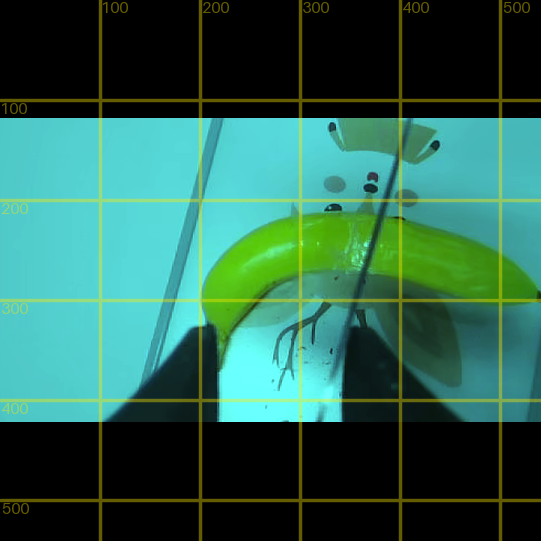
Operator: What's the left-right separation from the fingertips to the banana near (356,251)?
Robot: Right 0.044 m.
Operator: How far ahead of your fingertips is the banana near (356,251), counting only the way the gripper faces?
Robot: 0.168 m.
